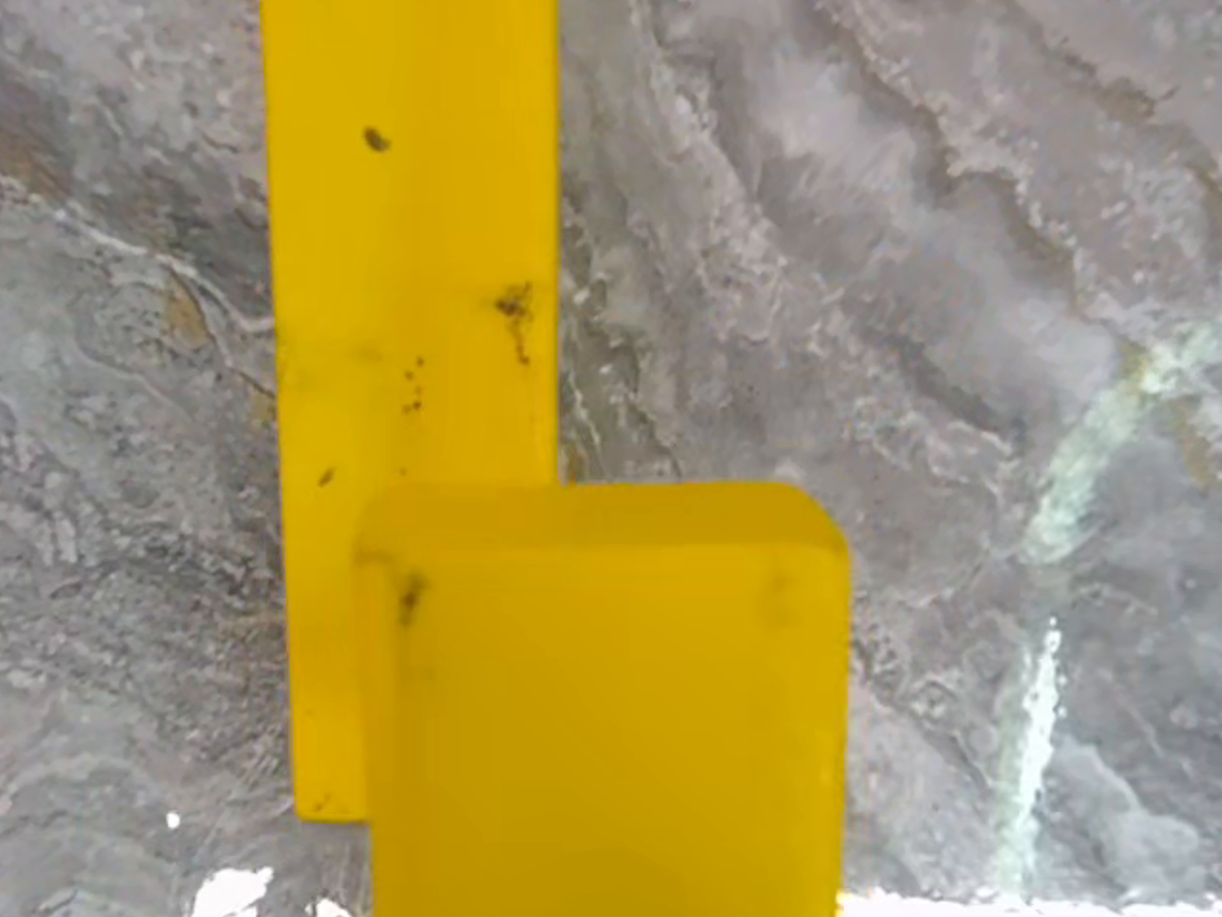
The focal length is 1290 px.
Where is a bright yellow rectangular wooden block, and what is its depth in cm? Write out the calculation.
Pixel: (413, 0)
Edges: (278, 364), (554, 355)
Apparent span = sqrt((554 - 278)**2 + (364 - 355)**2) = 276 px
Real span ~ 2.9 cm
Distance from the camera = focal length * real span / apparent span = 1290 * 2.9 / 276 = 13.6 cm
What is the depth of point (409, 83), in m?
0.129
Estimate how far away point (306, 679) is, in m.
0.141
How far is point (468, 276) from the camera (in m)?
0.133
